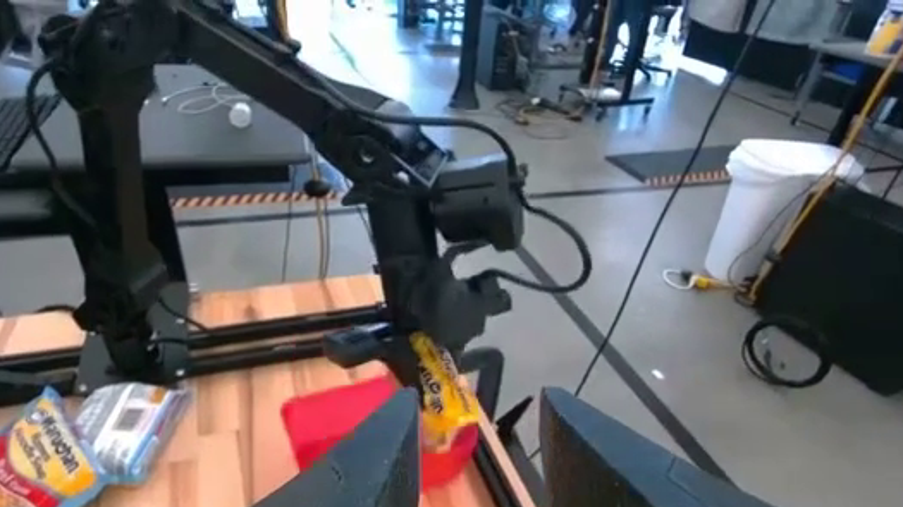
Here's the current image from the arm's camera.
**Question:** Compute the depth of the yellow packet near (449, 403) in camera coordinates.
**Answer:** 527 mm

